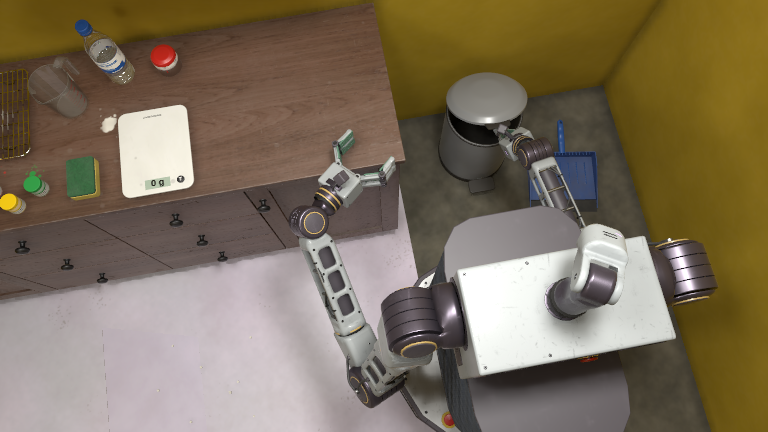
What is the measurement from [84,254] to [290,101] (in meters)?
0.787

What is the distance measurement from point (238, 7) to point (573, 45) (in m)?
1.108

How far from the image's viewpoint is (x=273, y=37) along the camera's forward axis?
1.564m

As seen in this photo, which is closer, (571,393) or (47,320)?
(571,393)

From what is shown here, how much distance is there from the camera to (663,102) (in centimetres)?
193.3

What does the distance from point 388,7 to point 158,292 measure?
4.180ft

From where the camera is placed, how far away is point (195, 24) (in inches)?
60.96

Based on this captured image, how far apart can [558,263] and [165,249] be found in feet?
4.132

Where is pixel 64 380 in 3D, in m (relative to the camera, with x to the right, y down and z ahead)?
(-1.091, 0.562, 2.074)

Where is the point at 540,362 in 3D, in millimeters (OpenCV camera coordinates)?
(260, 244, 1011)

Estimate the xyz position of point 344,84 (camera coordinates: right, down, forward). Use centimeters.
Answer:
(-9.9, -33.0, 152.4)

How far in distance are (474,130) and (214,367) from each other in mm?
1261

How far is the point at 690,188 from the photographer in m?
1.866

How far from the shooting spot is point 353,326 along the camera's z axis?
1376 millimetres

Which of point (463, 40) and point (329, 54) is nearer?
point (329, 54)

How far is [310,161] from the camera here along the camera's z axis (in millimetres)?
1468

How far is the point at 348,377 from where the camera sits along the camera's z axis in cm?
139.1

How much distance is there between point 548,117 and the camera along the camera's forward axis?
2320 mm

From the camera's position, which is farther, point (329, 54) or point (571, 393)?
point (329, 54)

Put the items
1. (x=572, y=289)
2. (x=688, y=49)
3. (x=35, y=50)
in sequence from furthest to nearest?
1. (x=688, y=49)
2. (x=35, y=50)
3. (x=572, y=289)

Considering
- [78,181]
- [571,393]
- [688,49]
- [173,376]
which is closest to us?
[571,393]

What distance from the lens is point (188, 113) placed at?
59.36 inches

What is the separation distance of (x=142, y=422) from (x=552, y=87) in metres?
1.880
